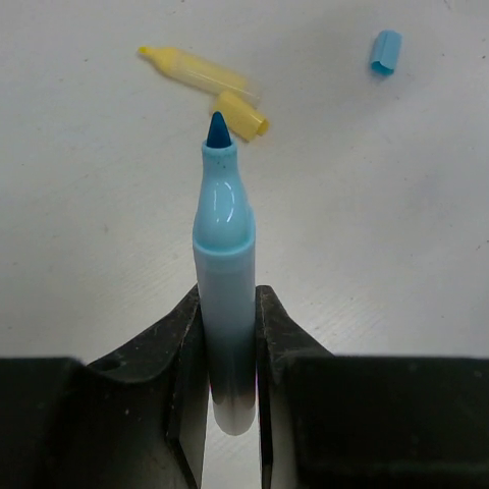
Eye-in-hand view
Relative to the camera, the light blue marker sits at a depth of 8.7 centimeters.
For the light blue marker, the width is 1.4 centimeters.
